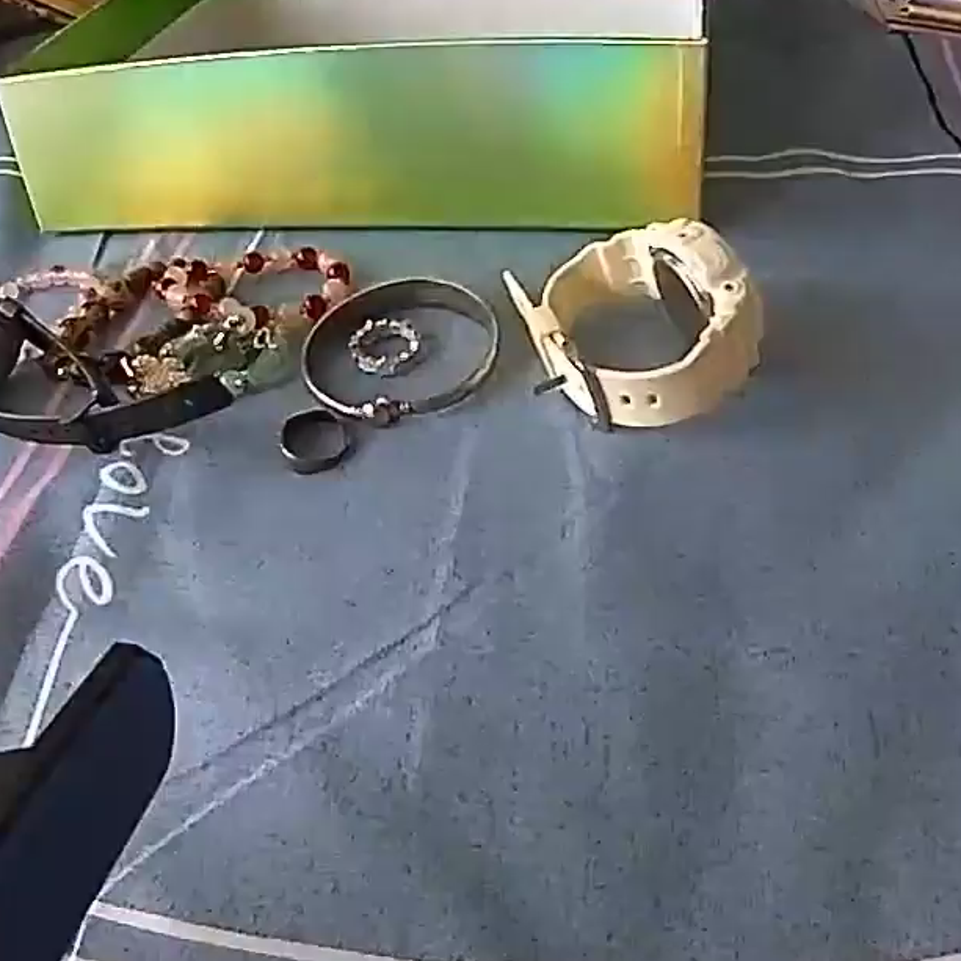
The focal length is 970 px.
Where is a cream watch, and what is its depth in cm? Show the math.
Location: (615, 268)
Endpoints: (544, 364), (755, 290)
Size in the image = √((755 - 544)² + (364 - 290)²) = 224 px
Actual size ≈ 6.1 cm
Distance from the camera = focal length × actual size / size in the image = 970 × 6.1 / 224 = 26.4 cm
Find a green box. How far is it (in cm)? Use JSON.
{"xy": [477, 71], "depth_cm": 30.3}
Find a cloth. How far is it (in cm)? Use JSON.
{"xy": [580, 856], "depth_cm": 17.0}
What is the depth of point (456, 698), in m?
0.199
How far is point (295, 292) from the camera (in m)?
0.323
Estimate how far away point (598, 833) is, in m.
0.174
